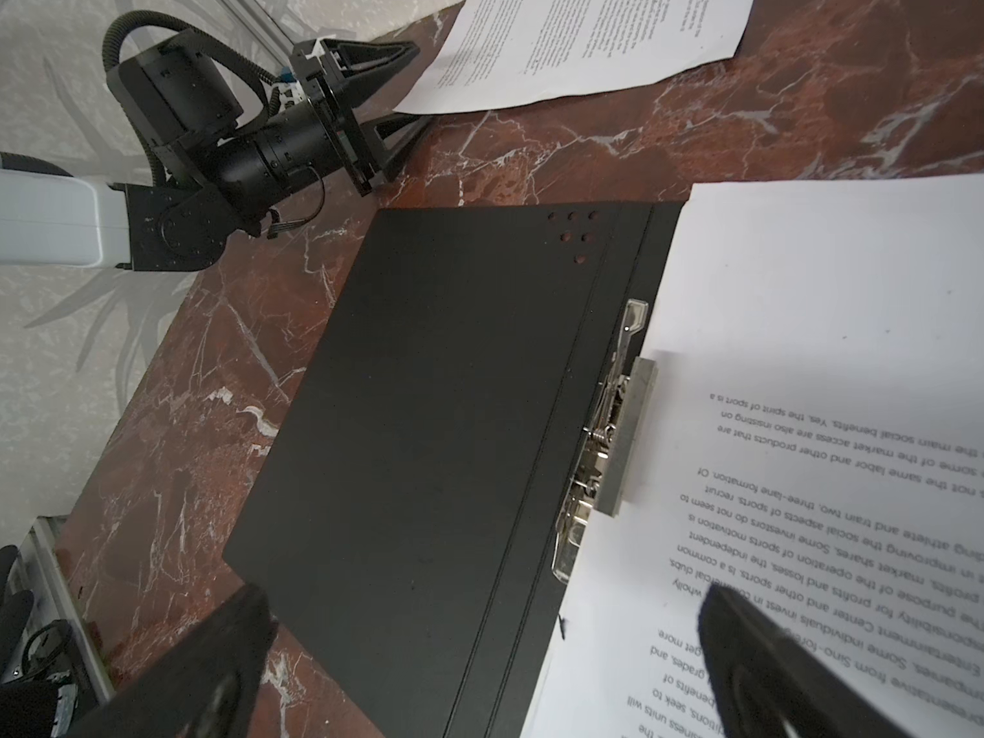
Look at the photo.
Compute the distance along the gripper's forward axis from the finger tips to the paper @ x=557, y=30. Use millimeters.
Around 387 mm forward.
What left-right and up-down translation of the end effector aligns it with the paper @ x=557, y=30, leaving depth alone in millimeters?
The offset is 72 mm right and 152 mm up.
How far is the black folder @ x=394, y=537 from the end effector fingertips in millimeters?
My estimate: 187 mm.
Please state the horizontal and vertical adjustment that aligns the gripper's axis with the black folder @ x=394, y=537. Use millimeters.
In the tool frame, pointing the fingers straight at the black folder @ x=394, y=537 calls for a shift of 49 mm left and 125 mm down.
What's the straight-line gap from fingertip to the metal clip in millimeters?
The gap is 139 mm.
